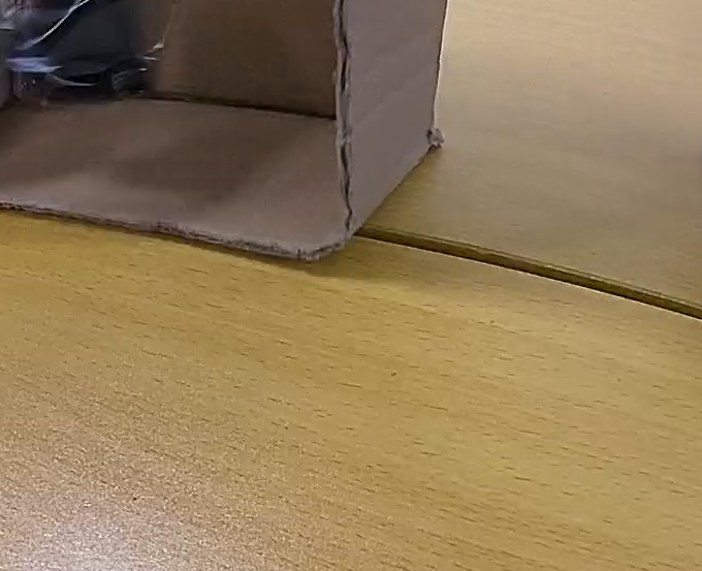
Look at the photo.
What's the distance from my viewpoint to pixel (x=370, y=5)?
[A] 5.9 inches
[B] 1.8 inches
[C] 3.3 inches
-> A
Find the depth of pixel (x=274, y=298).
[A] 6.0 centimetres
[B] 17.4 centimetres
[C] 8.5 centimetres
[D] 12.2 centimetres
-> B
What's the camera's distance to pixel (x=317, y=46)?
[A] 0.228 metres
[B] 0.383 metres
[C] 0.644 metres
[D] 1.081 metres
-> A
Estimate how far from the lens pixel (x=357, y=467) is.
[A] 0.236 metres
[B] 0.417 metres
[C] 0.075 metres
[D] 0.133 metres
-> D
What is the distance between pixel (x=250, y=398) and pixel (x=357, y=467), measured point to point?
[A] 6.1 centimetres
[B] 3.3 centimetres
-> B
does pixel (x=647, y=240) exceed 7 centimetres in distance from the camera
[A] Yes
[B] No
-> A
